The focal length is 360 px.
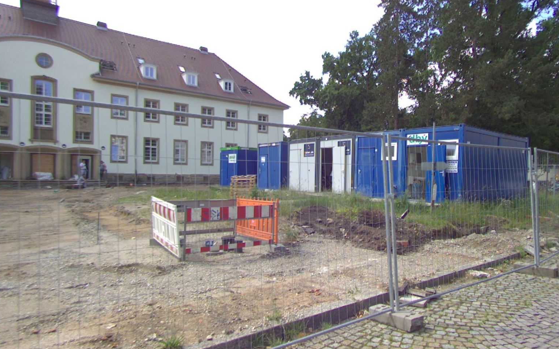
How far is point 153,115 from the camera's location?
36803 millimetres

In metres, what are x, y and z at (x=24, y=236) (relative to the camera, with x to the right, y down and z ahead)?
(-7.05, 1.65, 10.34)

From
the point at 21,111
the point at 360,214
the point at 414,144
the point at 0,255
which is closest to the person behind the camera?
the point at 0,255

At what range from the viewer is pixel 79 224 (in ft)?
39.2

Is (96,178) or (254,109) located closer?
(96,178)

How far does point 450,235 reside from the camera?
928cm

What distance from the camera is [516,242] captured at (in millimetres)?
8033

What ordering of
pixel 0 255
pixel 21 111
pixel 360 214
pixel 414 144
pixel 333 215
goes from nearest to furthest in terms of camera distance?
pixel 0 255
pixel 360 214
pixel 333 215
pixel 414 144
pixel 21 111

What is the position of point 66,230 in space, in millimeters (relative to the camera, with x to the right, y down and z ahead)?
(-6422, 1634, 11188)

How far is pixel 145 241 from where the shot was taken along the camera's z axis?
913 centimetres

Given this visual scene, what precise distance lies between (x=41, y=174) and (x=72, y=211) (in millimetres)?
19410

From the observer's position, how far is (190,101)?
127 ft

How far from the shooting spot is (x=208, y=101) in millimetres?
40017

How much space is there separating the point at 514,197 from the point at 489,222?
10.2 feet

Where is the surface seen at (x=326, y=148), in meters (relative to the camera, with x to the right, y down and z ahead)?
(2.80, -1.47, 21.42)

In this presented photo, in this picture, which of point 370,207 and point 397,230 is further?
point 370,207

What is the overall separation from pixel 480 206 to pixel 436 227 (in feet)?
11.2

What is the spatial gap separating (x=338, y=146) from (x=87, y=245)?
11224mm

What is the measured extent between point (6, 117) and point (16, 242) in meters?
26.0

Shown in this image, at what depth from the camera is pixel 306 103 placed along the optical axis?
7383 centimetres

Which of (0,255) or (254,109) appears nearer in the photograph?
(0,255)

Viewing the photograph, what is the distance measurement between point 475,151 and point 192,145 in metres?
31.1

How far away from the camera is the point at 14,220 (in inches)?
525
